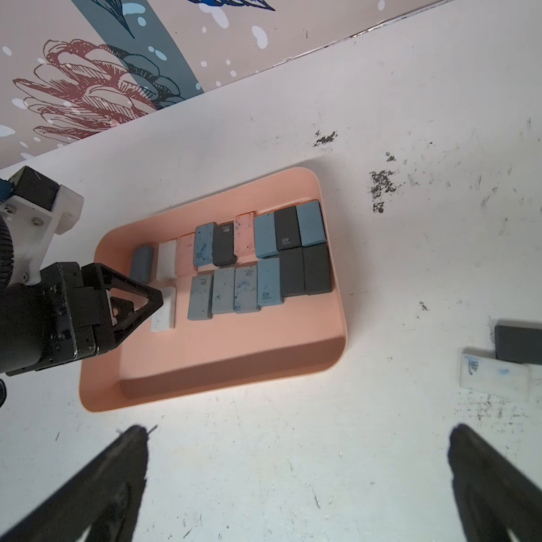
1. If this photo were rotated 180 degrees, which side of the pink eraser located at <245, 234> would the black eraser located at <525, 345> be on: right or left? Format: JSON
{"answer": "left"}
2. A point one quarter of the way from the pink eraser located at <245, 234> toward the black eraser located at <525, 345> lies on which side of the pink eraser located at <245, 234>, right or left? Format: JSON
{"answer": "right"}
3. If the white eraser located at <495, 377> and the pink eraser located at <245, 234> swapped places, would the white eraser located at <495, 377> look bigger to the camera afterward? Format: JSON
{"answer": "no"}
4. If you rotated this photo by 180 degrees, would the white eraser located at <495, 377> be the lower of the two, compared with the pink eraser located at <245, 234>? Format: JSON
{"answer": "no"}
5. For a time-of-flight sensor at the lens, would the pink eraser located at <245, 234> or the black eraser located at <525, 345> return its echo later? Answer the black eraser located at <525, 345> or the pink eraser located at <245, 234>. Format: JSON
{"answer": "the pink eraser"}
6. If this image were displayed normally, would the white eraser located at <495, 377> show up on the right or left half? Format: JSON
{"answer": "right"}
